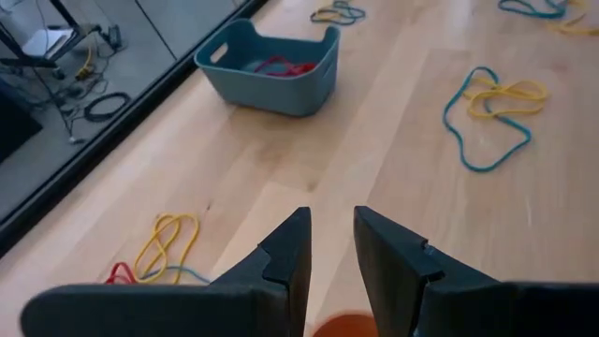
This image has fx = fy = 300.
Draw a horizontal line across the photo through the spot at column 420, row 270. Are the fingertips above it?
Yes.
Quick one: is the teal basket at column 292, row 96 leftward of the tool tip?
Yes.
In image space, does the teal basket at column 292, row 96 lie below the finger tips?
No.
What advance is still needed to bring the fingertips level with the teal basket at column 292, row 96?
Still 219 mm.
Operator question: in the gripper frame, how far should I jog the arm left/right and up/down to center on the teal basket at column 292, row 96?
It's 21 mm to the left and 22 mm up.
